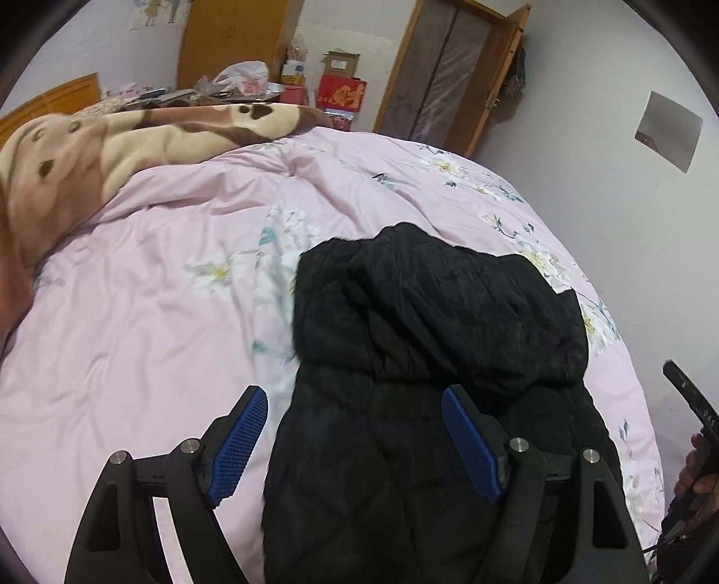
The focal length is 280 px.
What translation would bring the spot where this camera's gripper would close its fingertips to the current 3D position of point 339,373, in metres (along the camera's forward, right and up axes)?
(0.148, -0.017, -0.026)

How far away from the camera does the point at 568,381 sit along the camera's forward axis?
0.322m

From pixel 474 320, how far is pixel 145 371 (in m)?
0.378

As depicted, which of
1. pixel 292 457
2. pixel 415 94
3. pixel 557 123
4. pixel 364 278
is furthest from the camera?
pixel 415 94

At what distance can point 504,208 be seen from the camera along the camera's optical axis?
71.5 cm

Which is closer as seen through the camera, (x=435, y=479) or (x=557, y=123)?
(x=435, y=479)

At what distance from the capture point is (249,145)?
2.041 ft

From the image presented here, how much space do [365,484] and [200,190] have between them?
21.66 inches

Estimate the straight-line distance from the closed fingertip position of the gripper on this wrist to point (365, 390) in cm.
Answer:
14.9

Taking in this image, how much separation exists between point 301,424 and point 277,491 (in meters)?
0.067

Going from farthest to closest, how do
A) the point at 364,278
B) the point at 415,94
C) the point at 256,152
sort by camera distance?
the point at 415,94, the point at 256,152, the point at 364,278

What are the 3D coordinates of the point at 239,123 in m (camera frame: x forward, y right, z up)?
(0.624, -0.347, 0.566)

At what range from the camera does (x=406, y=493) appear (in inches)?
8.25

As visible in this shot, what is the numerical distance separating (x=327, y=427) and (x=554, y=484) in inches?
8.26

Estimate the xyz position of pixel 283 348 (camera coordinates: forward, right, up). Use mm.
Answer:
(301, -81, -39)

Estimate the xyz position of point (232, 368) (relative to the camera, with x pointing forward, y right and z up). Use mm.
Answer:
(280, -137, -60)

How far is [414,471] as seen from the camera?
0.225 meters

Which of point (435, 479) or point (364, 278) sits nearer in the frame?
point (435, 479)

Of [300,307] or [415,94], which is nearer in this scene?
[300,307]

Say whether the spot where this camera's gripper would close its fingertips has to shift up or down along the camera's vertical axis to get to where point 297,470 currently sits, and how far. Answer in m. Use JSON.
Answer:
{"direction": "down", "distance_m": 0.098}

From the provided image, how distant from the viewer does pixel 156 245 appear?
1.138 ft

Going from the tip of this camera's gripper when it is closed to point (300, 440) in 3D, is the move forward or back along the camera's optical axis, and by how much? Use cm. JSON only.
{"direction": "forward", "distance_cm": 9.3}

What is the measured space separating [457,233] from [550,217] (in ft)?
4.476

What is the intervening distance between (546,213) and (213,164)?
181.3cm

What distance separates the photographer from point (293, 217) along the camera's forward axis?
45.0cm

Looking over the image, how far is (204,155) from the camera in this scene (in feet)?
1.763

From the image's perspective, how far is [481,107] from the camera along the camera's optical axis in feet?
4.992
